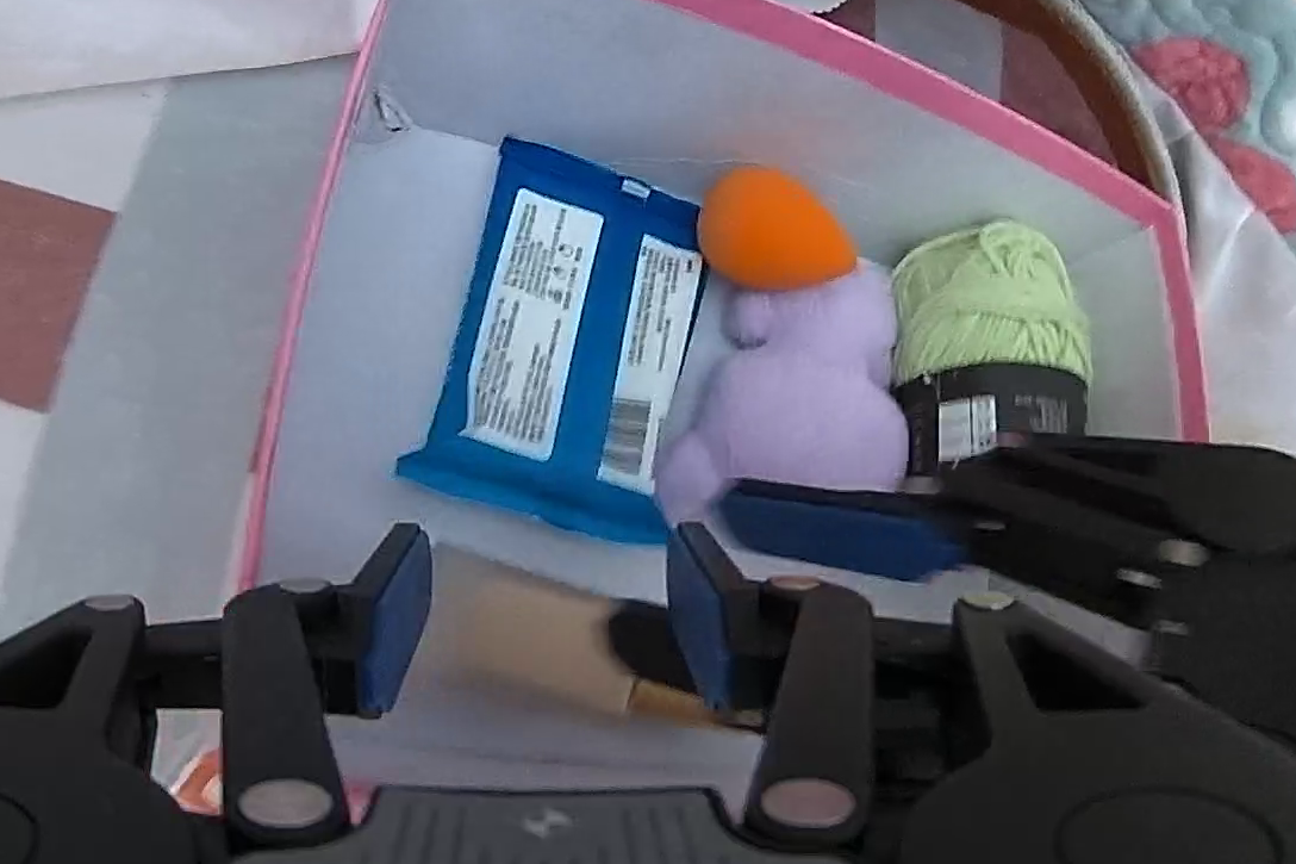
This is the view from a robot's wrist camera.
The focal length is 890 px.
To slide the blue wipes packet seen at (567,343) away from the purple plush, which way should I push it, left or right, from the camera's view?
Left.
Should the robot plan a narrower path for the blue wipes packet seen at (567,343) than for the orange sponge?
No.
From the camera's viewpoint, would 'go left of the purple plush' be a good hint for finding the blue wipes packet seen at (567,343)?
Yes.
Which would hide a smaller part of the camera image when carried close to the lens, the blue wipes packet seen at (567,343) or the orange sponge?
The orange sponge.
